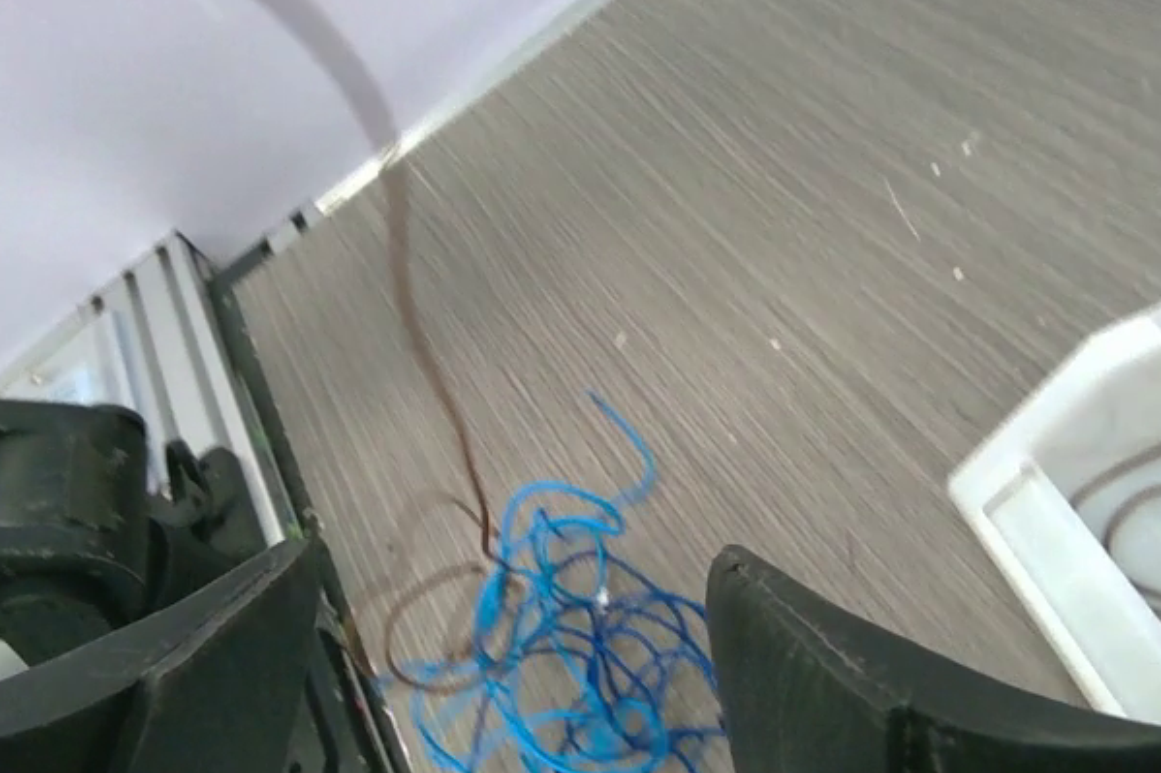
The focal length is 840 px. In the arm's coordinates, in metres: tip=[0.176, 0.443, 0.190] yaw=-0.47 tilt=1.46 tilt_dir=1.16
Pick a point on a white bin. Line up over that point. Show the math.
White bin: pixel (1129, 392)
Spot straight below the gripper: (719, 766)
Error right in the picture ≈ 0.135 m
Error up in the picture ≈ 0.071 m
Picture right, in the arm's axes = (cos(yaw), sin(yaw)) = (cos(-0.47), sin(-0.47)) = (0.892, -0.453)
Picture up, in the arm's axes = (-sin(yaw), cos(yaw)) = (0.453, 0.892)
Move = error right × picture right + error up × picture up = 0.135 × (0.892, -0.453) + 0.071 × (0.453, 0.892) = (0.153, 0.002) m
Goal = tip + move = (0.176, 0.443) + (0.153, 0.002) = (0.329, 0.445) m
Length of the move = √(0.153² + 0.002²) = 0.153 m
Lined up before the move (within 0.02 m)? 0.153 ≥ 0.02, so no
